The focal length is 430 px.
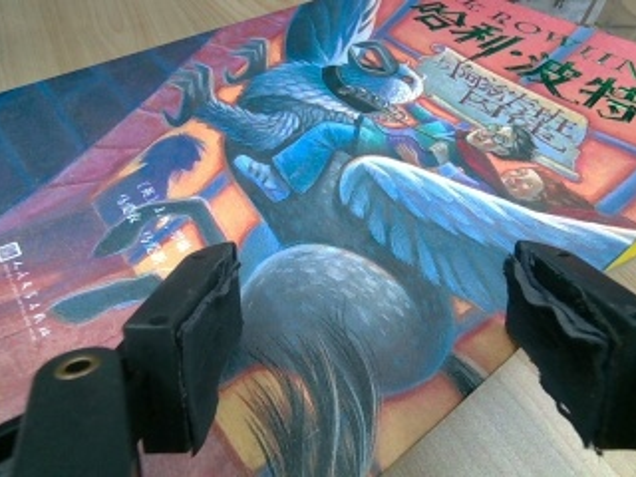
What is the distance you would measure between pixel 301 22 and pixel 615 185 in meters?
0.139

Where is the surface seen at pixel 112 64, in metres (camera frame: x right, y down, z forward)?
(-0.075, -0.064, 0.161)

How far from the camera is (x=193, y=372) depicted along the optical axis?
0.214ft

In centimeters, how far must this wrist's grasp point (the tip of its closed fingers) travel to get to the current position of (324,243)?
1.5

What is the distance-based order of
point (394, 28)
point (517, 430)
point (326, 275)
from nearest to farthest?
point (326, 275) < point (517, 430) < point (394, 28)

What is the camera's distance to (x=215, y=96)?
0.509 ft

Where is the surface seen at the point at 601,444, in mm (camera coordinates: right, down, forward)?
(44, 32, 64)

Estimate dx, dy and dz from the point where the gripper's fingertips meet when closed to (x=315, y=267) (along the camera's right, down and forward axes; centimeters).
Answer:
(-1.5, 0.1, 0.3)

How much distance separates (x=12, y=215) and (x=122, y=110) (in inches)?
1.93

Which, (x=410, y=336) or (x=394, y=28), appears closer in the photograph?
(x=410, y=336)

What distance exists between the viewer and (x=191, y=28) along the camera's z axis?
0.309 meters

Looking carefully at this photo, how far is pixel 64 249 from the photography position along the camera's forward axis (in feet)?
0.374

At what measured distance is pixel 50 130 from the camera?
0.139m

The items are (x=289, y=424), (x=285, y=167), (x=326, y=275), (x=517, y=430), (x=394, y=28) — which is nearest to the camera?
(x=289, y=424)

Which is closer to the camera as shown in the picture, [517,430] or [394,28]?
[517,430]

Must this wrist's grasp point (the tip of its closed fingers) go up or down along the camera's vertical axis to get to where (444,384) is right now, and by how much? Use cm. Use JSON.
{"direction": "down", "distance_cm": 2.6}

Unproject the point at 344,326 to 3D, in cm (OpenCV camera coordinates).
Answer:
(0.7, 2.1, 10.4)

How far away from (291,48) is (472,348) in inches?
5.32

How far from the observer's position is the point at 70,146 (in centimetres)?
13.6

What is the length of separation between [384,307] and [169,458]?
0.187 feet

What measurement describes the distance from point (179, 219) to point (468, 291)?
0.080 metres

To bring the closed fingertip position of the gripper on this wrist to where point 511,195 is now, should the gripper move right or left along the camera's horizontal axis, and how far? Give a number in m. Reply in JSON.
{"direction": "right", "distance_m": 0.045}

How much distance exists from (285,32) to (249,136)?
6.6 centimetres

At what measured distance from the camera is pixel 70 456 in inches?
1.83

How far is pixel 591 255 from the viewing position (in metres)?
0.112

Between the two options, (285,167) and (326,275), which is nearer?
(326,275)

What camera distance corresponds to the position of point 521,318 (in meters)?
0.082
